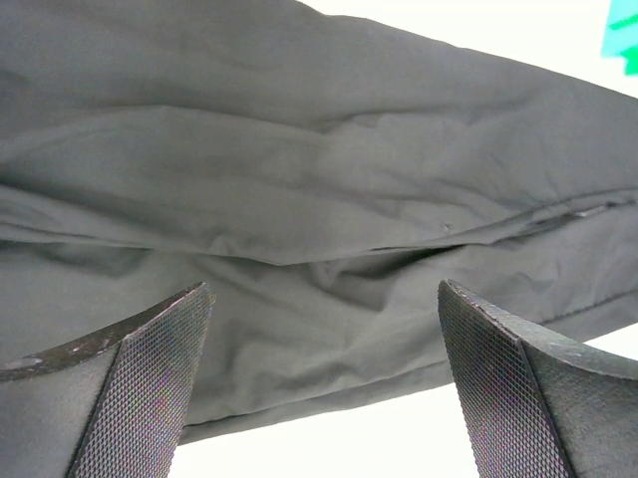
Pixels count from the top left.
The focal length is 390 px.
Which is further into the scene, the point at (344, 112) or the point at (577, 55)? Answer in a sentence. Depth comparison of the point at (344, 112) and the point at (577, 55): the farther is the point at (577, 55).
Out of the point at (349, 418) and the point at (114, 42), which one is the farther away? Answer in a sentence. In this photo, of the point at (349, 418) and the point at (114, 42), the more distant one is the point at (349, 418).
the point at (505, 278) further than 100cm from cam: no
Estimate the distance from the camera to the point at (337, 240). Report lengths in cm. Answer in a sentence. Looking through the camera, the point at (337, 240) is about 34.6cm away.
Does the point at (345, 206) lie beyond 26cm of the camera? yes
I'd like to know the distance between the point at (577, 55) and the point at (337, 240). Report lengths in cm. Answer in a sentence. The distance of the point at (577, 55) from the point at (337, 240) is about 40.8cm.
